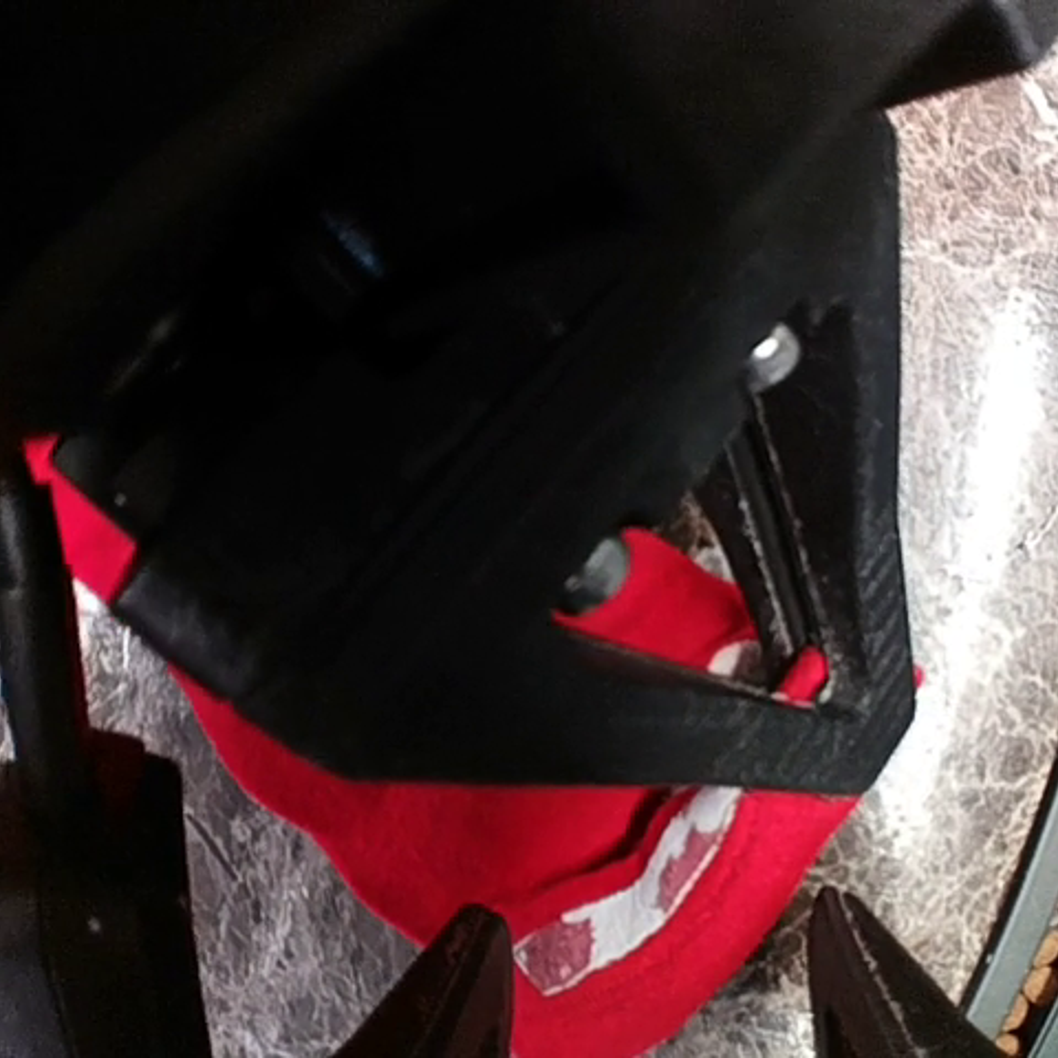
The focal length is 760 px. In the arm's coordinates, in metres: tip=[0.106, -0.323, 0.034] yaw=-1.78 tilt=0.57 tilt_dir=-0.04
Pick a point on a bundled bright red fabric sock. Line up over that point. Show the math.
Bundled bright red fabric sock: at (633, 898)
Where the gripper would land: (660, 921)
Error right in the image: about -0.005 m
Error up in the image: about 0.002 m
Image right, in the arm's axes = (cos(yaw), sin(yaw)) = (cos(-1.78), sin(-1.78)) = (-0.208, -0.978)
Image up, in the arm's axes = (-sin(yaw), cos(yaw)) = (0.978, -0.208)
Move = error right * image right + error up * image up = -0.005 * (-0.208, -0.978) + 0.002 * (0.978, -0.208) = (0.003, 0.004) m
Goal = tip + move = (0.106, -0.323) + (0.003, 0.004) = (0.109, -0.319) m
Length of the move = sqrt(0.003^2 + 0.004^2) = 0.005 m
Lined up before moving (within 0.02 m)? 0.005 < 0.02, so yes
